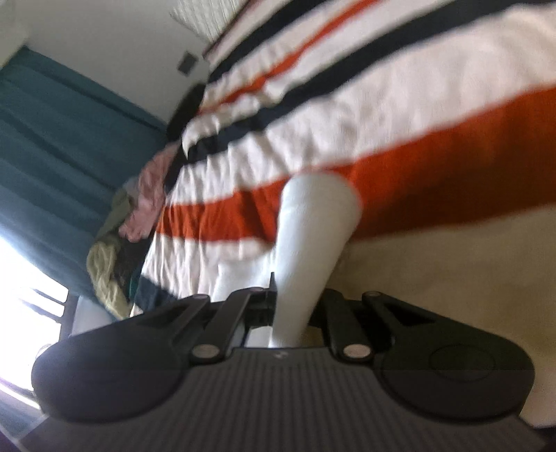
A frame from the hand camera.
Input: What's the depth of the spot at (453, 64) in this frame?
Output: 16.2 cm
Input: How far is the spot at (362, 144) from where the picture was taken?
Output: 23.1 cm
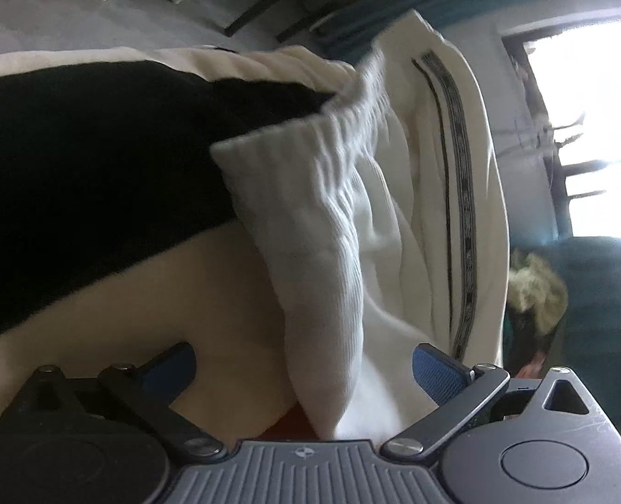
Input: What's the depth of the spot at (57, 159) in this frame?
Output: 9.6 cm
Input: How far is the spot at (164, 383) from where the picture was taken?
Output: 10.7 cm
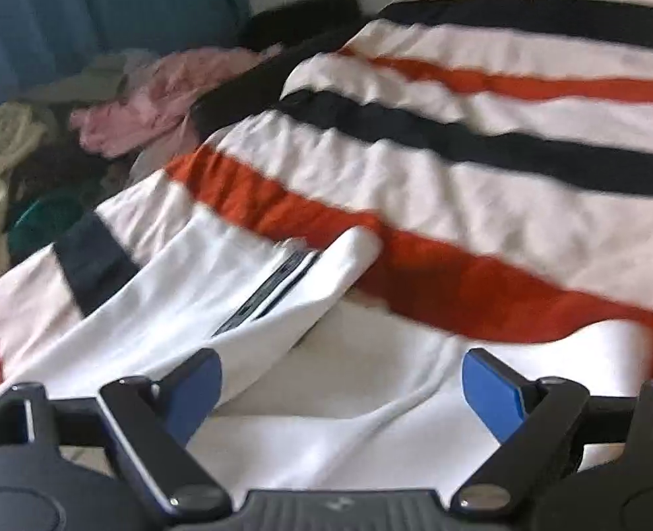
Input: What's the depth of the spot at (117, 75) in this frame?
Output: 134.9 cm
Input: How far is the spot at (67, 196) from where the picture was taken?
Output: 115.4 cm
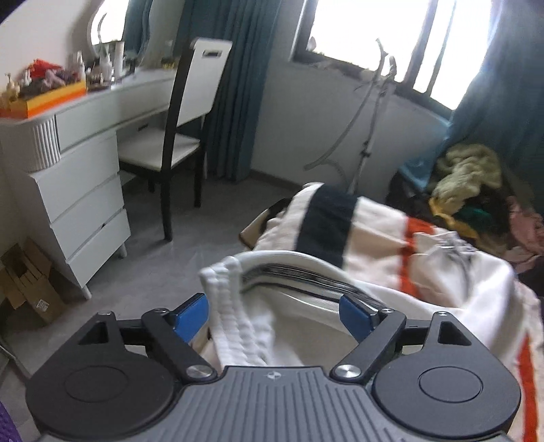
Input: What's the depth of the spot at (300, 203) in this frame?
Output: 46.0 cm
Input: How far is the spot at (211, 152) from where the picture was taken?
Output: 163.6 cm
